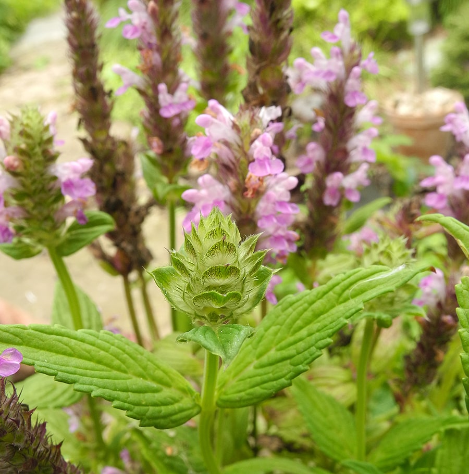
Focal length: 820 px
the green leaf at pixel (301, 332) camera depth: 189 millimeters
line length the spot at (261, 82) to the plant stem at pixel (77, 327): 91 millimeters
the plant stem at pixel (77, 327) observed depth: 247 millimeters
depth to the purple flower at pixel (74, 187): 238 millimeters
